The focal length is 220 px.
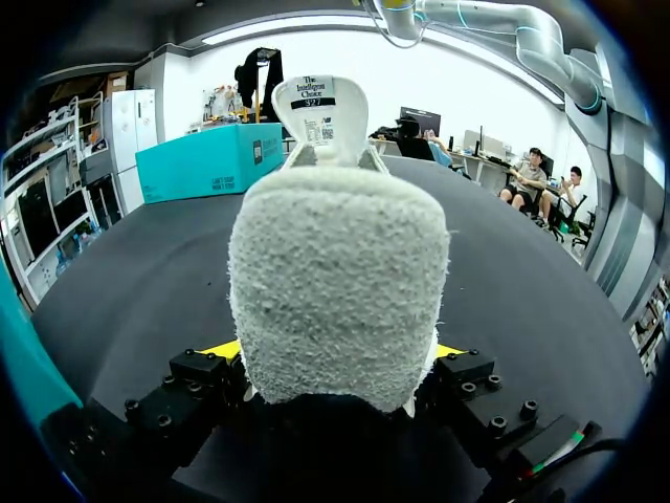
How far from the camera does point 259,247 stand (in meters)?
0.05

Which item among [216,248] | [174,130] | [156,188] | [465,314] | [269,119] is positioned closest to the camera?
[465,314]

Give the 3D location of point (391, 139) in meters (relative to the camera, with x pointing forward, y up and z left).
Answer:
(2.259, 1.361, -0.675)

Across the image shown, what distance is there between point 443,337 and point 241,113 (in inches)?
130.94

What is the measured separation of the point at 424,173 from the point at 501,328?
0.60m

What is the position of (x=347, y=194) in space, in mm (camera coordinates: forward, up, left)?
(46, 13, -3)

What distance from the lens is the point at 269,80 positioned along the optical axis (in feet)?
5.48

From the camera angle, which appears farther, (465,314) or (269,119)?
(269,119)

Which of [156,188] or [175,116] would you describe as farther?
[175,116]

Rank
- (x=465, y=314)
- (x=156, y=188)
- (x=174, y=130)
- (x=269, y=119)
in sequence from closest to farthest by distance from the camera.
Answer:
(x=465, y=314), (x=156, y=188), (x=269, y=119), (x=174, y=130)

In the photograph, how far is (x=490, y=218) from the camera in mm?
340

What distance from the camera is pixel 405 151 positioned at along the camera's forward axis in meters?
1.75

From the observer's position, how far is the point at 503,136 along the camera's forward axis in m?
2.48

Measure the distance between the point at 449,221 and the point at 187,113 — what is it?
3.88 metres

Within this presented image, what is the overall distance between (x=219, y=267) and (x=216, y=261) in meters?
0.01

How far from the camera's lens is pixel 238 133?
0.34m

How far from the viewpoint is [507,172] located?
219.5 cm

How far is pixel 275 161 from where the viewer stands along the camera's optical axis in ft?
1.97

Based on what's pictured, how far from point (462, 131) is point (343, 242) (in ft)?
12.17

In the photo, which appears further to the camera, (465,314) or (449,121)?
(449,121)

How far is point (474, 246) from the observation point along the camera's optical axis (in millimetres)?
247

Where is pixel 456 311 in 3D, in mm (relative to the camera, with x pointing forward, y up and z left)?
(157, -45, -102)

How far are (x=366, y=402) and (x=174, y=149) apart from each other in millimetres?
512
